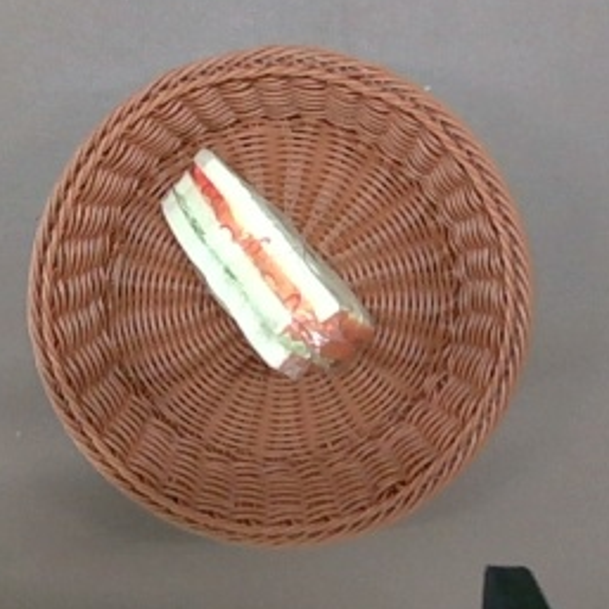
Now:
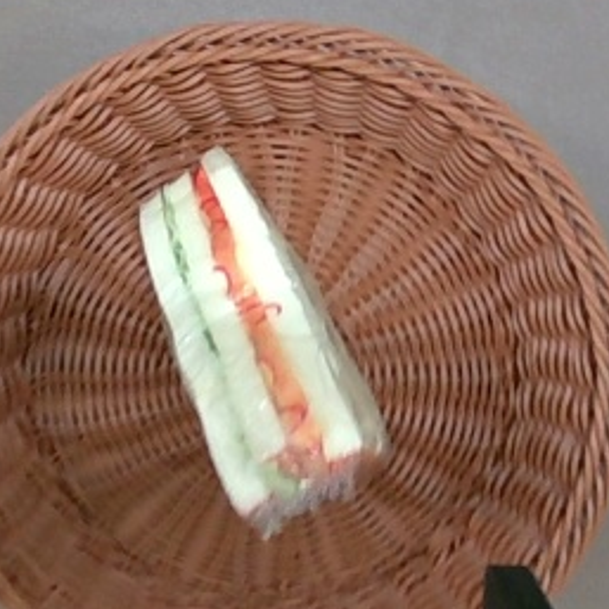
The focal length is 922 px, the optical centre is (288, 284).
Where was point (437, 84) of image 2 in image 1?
[336, 67]
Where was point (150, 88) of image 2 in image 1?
[148, 121]
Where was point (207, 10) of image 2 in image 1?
[171, 58]
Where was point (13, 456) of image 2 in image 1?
[118, 398]
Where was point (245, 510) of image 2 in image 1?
[277, 366]
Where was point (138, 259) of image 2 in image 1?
[169, 239]
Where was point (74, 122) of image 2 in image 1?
[103, 156]
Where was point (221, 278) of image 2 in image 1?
[226, 231]
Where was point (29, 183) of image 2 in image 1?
[83, 206]
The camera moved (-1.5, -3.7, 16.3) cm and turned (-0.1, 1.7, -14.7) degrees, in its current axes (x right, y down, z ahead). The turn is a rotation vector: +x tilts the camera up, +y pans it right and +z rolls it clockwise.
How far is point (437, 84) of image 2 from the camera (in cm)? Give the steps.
Same point in image 1: (336, 67)
Lens distortion: small
Corrected for the turn = (336, 67) rotated by (0.1, -1.7, 14.7) degrees = (363, 82)
Disparity in x = 363 − 437 = -74 px
Pixels from centre = 363 − 288 = 75 px
Depth = (focal length × move right − pixels from centre × move ahead) ÷ disparity = (922 × (-1.5) − 75 × 16.3) ÷ (-74) = (-1383 − 1222.5) ÷ (-74) = -2605.5 ÷ (-74) = 35.2 cm
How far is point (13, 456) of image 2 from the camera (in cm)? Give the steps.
Same point in image 1: (118, 398)
Lens distortion: small
Corrected for the turn = (118, 398) rotated by (0.1, -1.7, 14.7) degrees = (67, 346)
Disparity in y = 346 − 456 = -110 px
Pixels from centre = 346 − 284 = 62 px
Depth = (focal length × move down − pixels from centre × move ahead) ÷ disparity = (922 × (-3.7) − 62 × 16.3) ÷ (-110) = (-3411.4 − 1010.6) ÷ (-110) = -4422 ÷ (-110) = 40.2 cm
